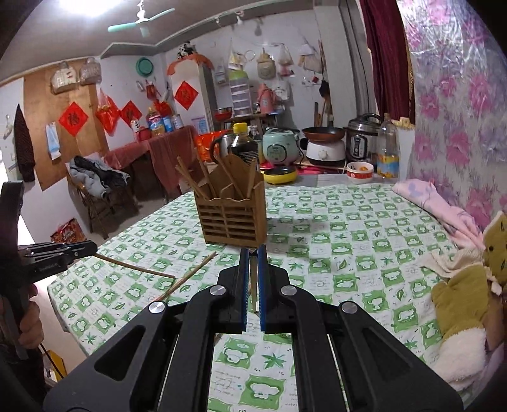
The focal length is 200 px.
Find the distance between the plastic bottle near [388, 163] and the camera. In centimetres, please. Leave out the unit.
65.4
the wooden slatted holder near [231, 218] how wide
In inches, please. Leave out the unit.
6.1
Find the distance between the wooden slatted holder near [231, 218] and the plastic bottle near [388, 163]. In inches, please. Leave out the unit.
26.6
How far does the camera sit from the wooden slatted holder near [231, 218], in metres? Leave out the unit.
0.413
